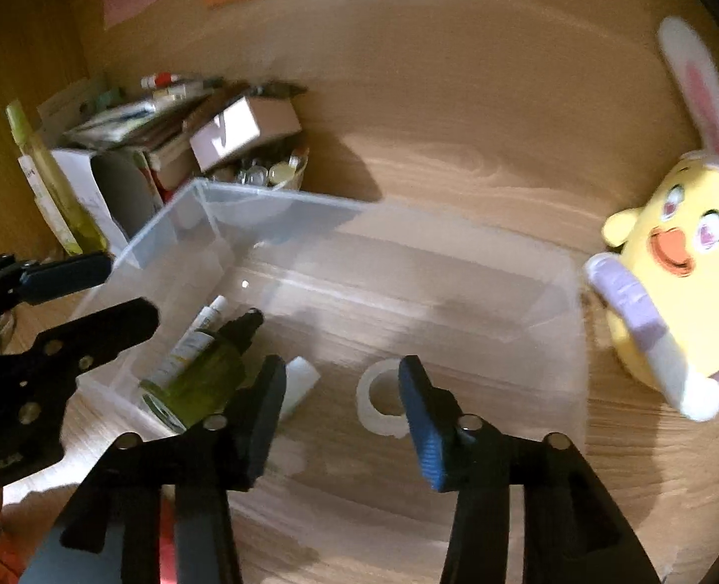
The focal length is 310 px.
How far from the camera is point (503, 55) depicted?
0.15 meters

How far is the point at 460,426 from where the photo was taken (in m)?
0.08

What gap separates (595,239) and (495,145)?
0.14 metres

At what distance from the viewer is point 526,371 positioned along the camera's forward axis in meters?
0.18

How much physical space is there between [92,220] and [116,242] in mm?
53

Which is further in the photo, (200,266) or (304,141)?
(304,141)

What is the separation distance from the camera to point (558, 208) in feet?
0.76

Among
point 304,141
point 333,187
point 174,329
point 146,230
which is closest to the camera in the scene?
point 146,230

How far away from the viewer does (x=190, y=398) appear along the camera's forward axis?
0.432 ft

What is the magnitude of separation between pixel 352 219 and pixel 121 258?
0.475ft

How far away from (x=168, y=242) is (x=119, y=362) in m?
0.09

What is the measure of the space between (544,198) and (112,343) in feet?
1.03

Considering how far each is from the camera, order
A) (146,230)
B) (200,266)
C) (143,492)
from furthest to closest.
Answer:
(200,266)
(146,230)
(143,492)

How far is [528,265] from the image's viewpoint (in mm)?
157

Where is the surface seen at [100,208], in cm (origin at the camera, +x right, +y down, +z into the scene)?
(-23.1, -7.5, 19.5)

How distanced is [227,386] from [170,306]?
82 millimetres

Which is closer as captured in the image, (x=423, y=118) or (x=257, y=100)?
(x=257, y=100)

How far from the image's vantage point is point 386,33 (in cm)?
17.1

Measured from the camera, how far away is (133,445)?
5.9cm

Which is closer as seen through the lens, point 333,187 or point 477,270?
point 477,270

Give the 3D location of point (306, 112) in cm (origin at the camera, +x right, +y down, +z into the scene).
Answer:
(-4.6, -16.4, 24.4)

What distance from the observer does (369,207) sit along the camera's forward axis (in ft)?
0.55

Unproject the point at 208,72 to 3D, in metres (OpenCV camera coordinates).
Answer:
(-0.149, -0.223, 0.224)
